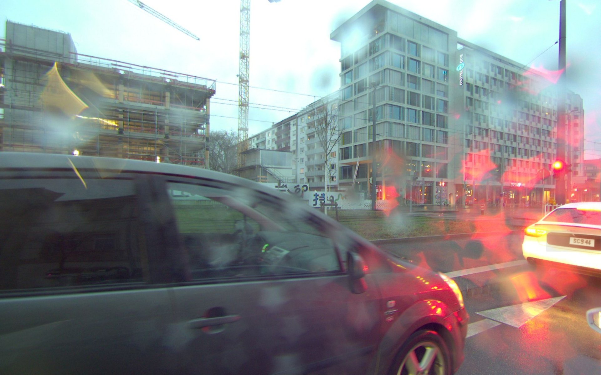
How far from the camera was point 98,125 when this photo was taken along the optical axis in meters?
44.5

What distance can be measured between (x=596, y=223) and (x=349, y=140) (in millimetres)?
60280

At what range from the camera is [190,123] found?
41587 millimetres

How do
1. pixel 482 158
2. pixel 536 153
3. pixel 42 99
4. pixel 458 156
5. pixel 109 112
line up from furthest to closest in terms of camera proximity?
pixel 536 153
pixel 482 158
pixel 458 156
pixel 109 112
pixel 42 99

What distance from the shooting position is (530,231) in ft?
18.5

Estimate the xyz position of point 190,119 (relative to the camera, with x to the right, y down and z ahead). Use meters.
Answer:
(-16.99, -10.18, 46.60)

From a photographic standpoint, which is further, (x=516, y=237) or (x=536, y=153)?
(x=536, y=153)

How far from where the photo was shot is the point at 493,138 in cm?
6901

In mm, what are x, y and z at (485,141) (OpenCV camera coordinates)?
(39731, -10170, 67163)

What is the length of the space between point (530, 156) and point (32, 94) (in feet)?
319

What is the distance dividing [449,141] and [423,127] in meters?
8.45

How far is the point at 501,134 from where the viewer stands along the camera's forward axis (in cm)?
7028

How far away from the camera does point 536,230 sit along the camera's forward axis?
18.2ft

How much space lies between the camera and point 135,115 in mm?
44403

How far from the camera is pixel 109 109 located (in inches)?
1628

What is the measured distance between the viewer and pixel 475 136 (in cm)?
6551

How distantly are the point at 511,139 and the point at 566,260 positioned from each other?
8149 centimetres

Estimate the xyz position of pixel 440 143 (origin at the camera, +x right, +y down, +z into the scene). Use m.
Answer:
(27.88, -9.00, 62.54)

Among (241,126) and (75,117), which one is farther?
(241,126)

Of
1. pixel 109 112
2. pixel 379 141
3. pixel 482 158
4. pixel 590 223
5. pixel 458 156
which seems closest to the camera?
pixel 590 223

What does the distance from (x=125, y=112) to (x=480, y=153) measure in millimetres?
66785

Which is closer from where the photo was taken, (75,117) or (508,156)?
(75,117)

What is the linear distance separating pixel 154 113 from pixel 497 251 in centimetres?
4176
